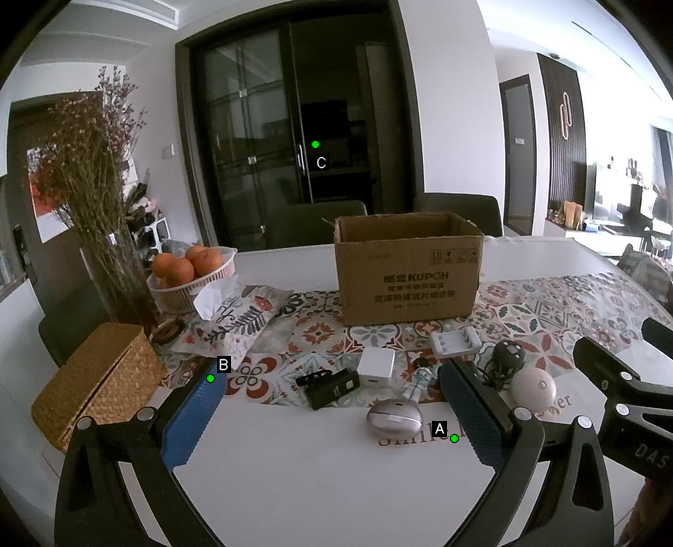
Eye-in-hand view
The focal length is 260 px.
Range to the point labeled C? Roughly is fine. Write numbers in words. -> one hundred fifty-one centimetres
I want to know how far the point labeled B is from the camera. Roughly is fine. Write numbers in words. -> nine centimetres
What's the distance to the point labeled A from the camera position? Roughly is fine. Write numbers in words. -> twenty-three centimetres
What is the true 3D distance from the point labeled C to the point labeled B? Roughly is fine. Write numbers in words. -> one hundred seventy-one centimetres
